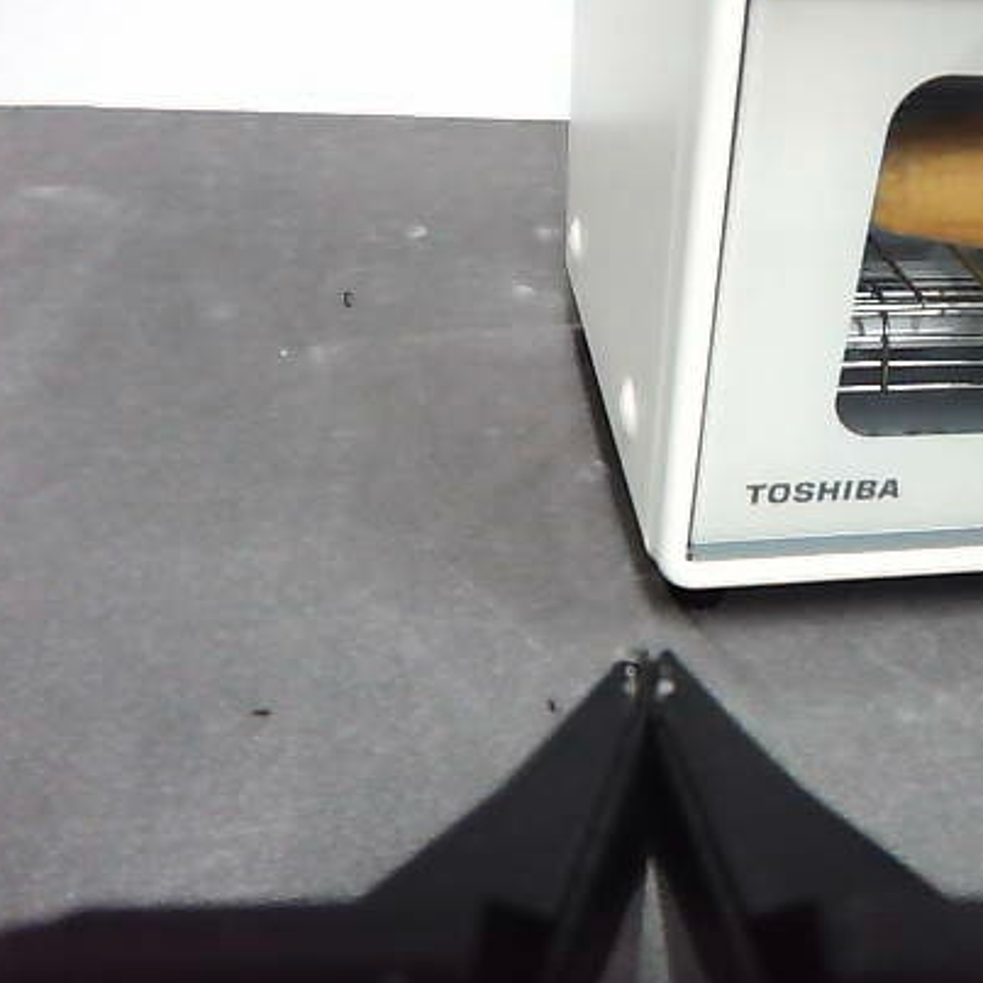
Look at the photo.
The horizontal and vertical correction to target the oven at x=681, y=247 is one centimetre to the right and three centimetres up.
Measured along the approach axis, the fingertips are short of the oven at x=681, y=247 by fourteen centimetres.
